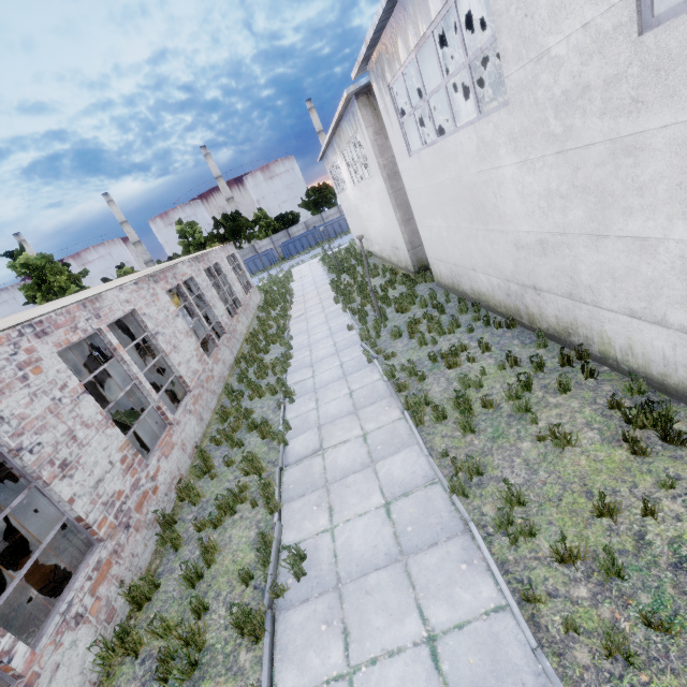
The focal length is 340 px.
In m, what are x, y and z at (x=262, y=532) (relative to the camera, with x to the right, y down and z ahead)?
(-1.37, 3.20, 5.81)

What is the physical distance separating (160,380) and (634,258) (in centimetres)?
1784

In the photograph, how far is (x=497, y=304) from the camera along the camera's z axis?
970cm

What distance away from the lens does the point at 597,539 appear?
4.14 meters

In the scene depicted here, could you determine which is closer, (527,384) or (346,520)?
(346,520)

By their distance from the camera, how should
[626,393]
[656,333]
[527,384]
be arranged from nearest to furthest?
[656,333], [626,393], [527,384]

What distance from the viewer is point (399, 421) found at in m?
7.58

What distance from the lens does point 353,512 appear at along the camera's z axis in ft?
19.5

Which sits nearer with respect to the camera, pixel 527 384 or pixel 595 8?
pixel 595 8

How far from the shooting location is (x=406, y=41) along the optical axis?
831 cm

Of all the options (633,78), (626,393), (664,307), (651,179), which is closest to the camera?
(633,78)

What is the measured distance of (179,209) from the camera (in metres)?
77.6

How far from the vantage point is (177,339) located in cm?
1205

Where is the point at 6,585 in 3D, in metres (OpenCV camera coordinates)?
(-6.97, 5.02, 7.12)

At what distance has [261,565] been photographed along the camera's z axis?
5566 mm

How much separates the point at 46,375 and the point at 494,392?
879 cm

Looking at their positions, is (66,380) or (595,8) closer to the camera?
(595,8)

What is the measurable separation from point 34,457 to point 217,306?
12726 millimetres

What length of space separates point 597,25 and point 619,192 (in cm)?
199

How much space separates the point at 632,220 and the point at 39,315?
1018 centimetres

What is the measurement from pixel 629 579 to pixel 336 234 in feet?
158

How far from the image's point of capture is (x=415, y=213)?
12.9m

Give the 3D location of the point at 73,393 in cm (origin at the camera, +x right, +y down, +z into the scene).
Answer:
(-542, 100, 689)
